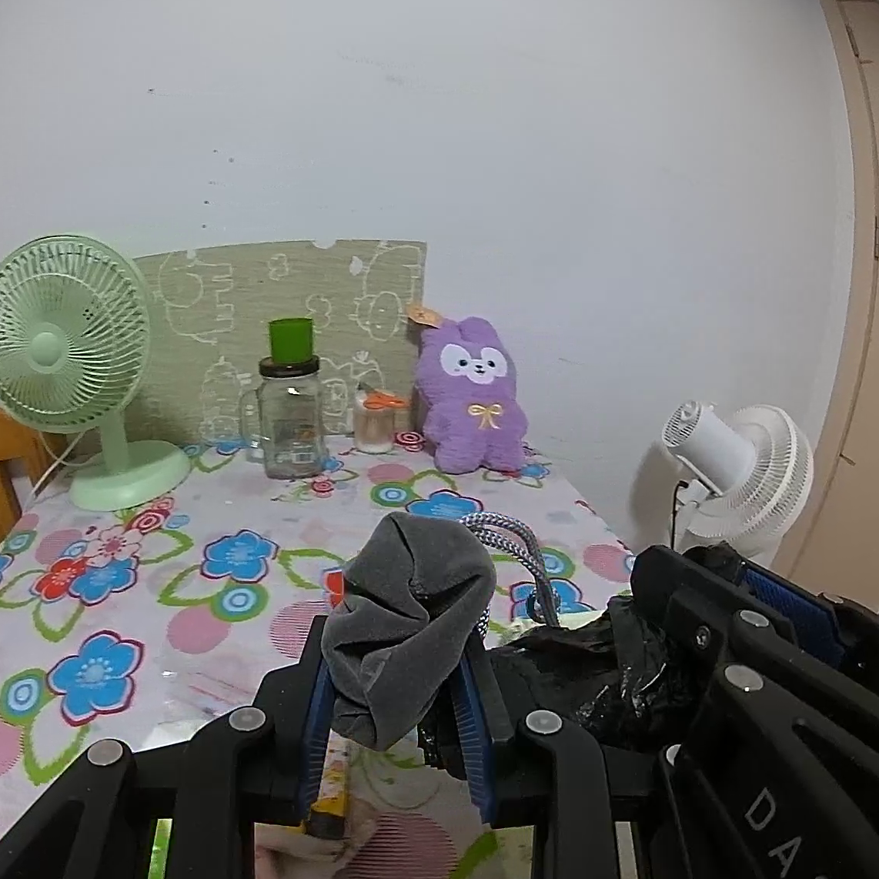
Prompt: Which has the narrower real-world width, the grey cloth pouch or the purple plush bunny?
Response: grey cloth pouch

Prompt: Horizontal direction for moving the green desk fan to the small jar? (left/right)
Response: right

Prompt: So in this shot, is the purple plush bunny right or left of the green desk fan?
Response: right

Prompt: Keeping the grey cloth pouch where it is, which way must the green desk fan be moved to reach it, right or left?
Response: right

Prompt: Tell me whether the small jar has to head closer to the camera or farther from the camera to reach the grey cloth pouch.
Response: closer

